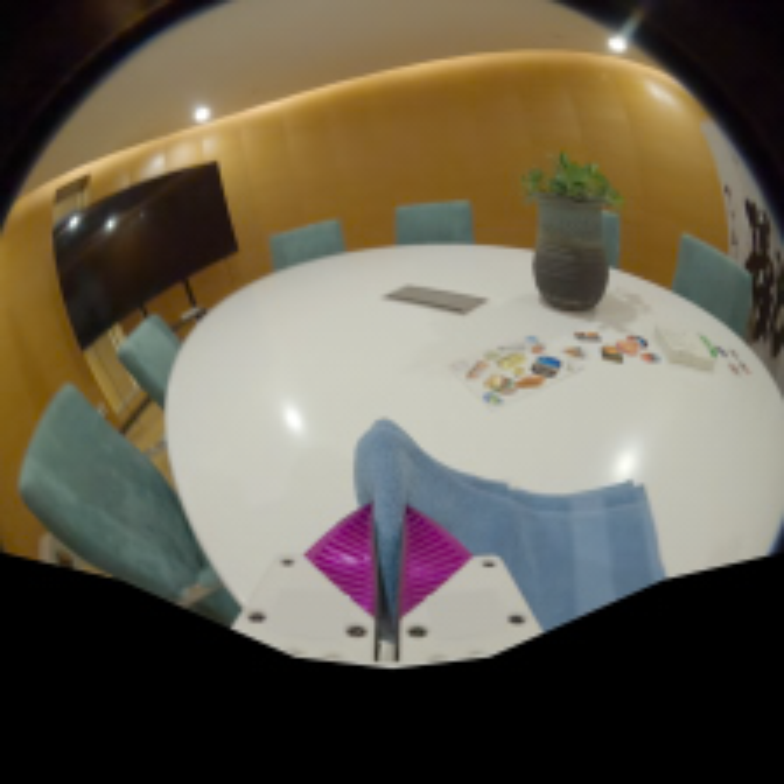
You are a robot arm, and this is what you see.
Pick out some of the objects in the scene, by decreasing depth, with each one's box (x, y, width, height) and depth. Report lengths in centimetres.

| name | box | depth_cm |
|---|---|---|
| teal chair | [270, 220, 76, 50] | 178.0 |
| teal chair | [396, 200, 76, 45] | 163.2 |
| teal chair | [602, 210, 18, 60] | 102.3 |
| teal chair | [119, 315, 63, 95] | 99.1 |
| gray flat panel | [385, 287, 101, 28] | 79.6 |
| dark gray vase | [532, 196, 77, 116] | 54.7 |
| colorful sticker | [532, 357, 28, 21] | 48.6 |
| sticker sheet | [452, 336, 132, 74] | 48.5 |
| green plant | [522, 150, 101, 60] | 42.0 |

